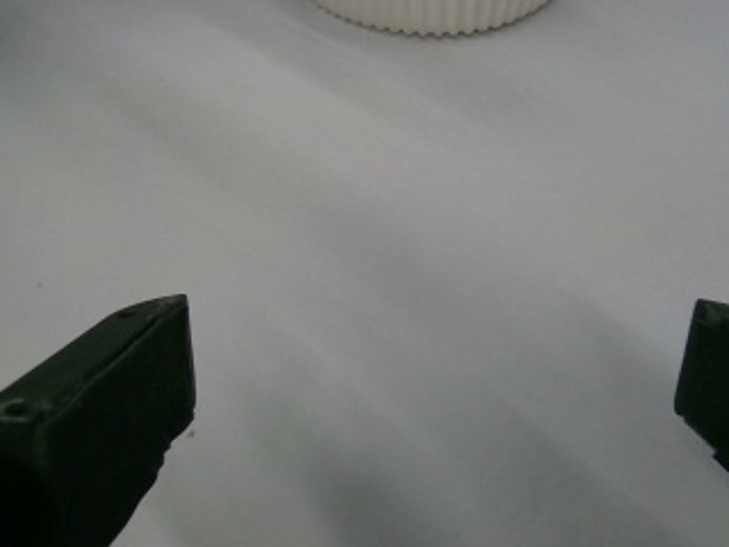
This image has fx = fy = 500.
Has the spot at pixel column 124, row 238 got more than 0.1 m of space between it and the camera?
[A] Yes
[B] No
[A]

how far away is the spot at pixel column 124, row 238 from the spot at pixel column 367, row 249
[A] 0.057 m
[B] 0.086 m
[B]

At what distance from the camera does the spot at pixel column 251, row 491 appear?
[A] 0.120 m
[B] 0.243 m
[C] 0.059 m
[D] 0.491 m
[A]

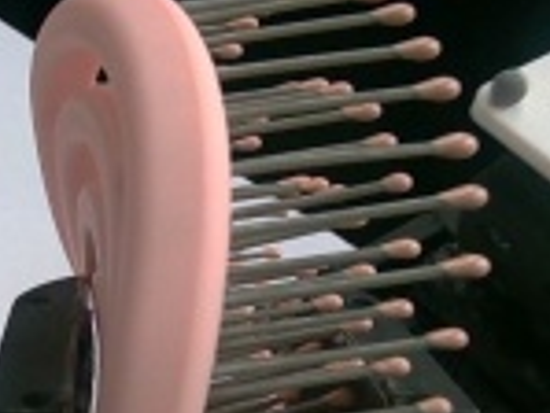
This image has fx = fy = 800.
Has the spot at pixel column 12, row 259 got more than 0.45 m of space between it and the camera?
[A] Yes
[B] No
[B]

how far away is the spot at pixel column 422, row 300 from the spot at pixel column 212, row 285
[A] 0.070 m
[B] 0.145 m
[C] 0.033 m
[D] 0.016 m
[B]

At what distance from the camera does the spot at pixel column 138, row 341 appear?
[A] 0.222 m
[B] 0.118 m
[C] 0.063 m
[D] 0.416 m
[C]

